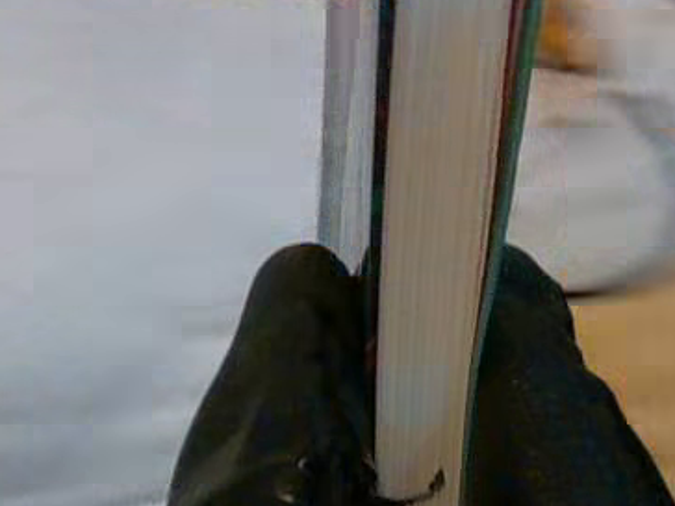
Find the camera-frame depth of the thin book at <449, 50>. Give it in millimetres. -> 58 mm
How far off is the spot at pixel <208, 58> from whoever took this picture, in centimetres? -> 45.7 cm
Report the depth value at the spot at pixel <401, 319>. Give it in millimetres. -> 63 mm
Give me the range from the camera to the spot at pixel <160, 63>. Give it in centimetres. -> 44.9 cm
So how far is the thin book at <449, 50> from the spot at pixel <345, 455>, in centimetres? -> 3.2 cm
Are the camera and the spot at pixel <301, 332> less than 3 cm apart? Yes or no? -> no
